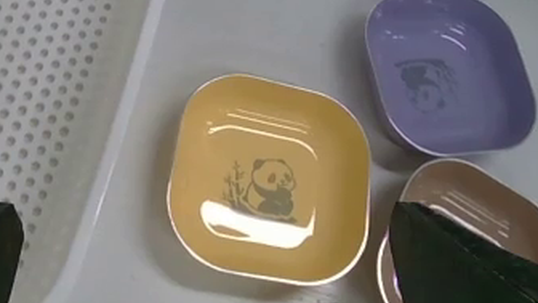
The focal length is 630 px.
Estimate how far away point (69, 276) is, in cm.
32.7
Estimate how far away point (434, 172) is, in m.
0.471
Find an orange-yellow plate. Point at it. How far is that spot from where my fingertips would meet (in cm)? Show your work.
Where the fingertips would meet: pixel (202, 215), depth ≈ 14.9 cm
Orange-yellow plate: pixel (271, 162), depth ≈ 47.1 cm
Ahead = object depth − fingertip depth = 47.1 − 14.9 = 32.2 cm
Right of the fingertips ≈ 3.9 cm
Down from the fingertips ≈ -0.4 cm
Straight-line distance = √(ahead² + right² + down²) = √(32.2² + 3.9² + (-0.4)²) = 32.4 cm
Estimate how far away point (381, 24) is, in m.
0.516
